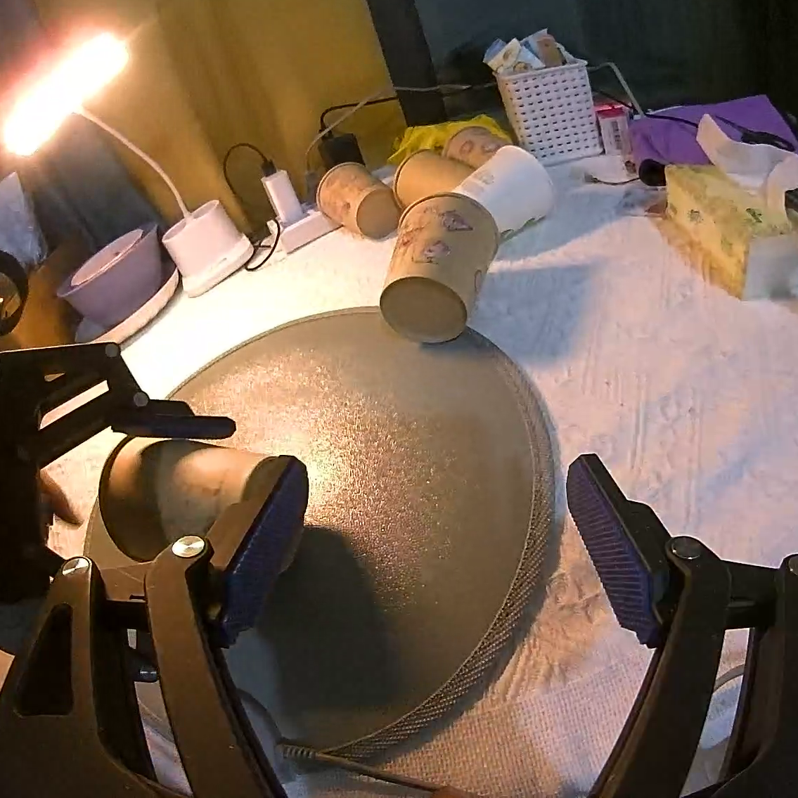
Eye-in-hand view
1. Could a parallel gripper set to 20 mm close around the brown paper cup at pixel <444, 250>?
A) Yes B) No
B
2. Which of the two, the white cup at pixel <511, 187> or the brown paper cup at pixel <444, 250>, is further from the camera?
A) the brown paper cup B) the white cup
B
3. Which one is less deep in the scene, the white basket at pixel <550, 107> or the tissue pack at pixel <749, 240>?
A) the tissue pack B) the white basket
A
